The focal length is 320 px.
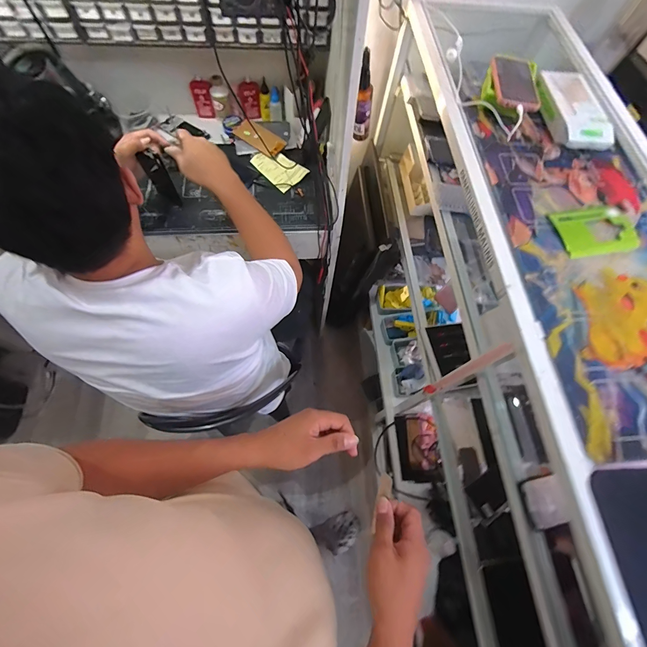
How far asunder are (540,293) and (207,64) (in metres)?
1.031

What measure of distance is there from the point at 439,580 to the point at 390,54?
1474 mm

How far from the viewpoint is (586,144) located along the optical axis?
0.579 meters

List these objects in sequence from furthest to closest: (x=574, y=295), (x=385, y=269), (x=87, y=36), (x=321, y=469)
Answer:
(x=321, y=469) → (x=385, y=269) → (x=87, y=36) → (x=574, y=295)

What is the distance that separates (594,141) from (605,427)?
505 mm

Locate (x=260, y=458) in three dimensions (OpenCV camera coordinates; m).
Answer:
(-0.079, 0.171, 0.407)

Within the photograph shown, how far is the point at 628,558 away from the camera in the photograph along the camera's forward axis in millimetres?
348

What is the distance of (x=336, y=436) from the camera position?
0.429 metres

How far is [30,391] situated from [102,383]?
41.57 inches

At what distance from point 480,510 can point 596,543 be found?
465 mm

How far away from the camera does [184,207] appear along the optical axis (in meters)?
0.844

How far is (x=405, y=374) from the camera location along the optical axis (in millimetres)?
1120

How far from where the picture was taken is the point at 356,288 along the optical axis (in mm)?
1182

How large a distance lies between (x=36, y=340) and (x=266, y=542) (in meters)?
0.483

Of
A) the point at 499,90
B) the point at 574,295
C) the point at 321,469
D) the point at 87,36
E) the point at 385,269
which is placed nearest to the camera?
the point at 574,295

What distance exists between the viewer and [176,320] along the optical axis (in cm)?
51.2

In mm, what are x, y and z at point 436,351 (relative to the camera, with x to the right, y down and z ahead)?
(319, 78, 905)

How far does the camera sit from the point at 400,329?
1.225m

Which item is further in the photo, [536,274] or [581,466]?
[536,274]

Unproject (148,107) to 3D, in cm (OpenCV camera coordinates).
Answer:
(-50.2, -61.9, 92.1)

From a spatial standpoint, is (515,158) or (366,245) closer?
(515,158)

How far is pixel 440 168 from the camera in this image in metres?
0.837

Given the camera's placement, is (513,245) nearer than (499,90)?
Yes
